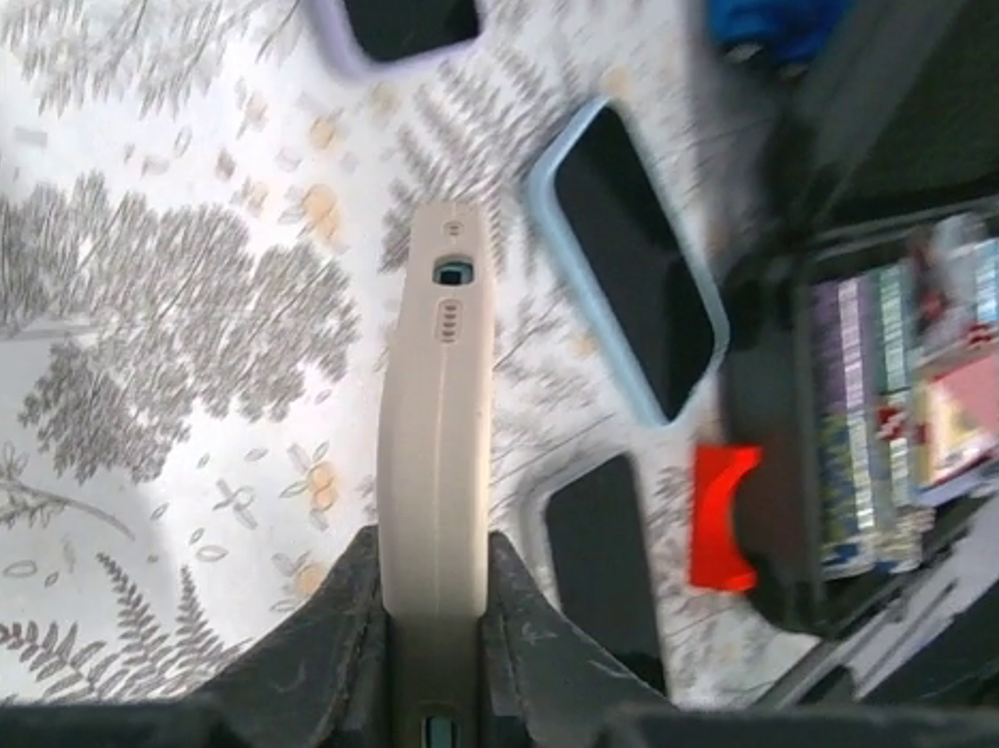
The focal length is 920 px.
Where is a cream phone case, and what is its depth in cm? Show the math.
Pixel: (439, 360)
Edge pixels: (382, 568), (487, 570)
Apparent span = √((487 − 382)² + (570 − 568)²) = 105 px
Actual span ≈ 1.2 cm
Depth = focal length × actual span / apparent span = 920 × 1.2 / 105 = 10.5 cm
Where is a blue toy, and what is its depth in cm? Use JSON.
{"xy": [779, 5], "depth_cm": 46.1}
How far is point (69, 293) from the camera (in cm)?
26.4
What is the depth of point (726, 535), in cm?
49.4
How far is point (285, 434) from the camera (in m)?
0.316
